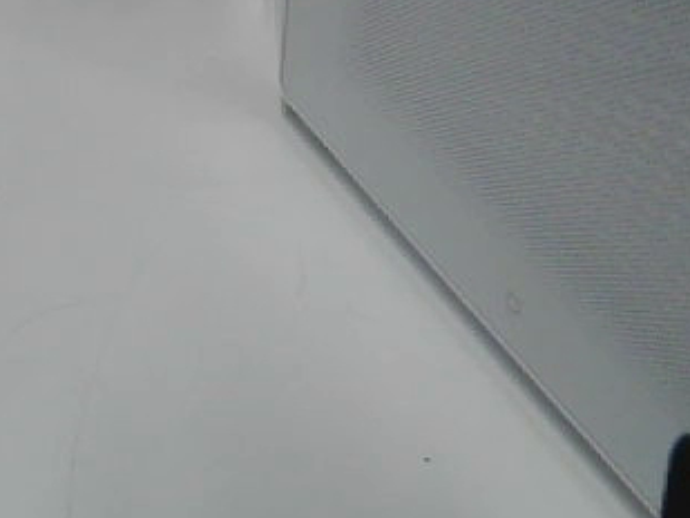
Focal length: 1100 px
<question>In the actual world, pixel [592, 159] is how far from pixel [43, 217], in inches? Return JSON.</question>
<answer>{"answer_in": 9.9}</answer>
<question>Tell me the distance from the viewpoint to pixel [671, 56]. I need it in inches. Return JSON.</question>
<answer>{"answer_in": 13.1}</answer>
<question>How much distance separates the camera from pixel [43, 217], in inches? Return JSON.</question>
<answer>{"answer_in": 19.5}</answer>
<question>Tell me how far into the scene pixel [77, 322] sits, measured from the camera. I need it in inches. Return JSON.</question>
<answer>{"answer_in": 18.0}</answer>
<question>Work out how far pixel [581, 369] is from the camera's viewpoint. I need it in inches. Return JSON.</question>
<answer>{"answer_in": 16.6}</answer>
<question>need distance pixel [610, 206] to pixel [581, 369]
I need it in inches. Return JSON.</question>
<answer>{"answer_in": 2.9}</answer>
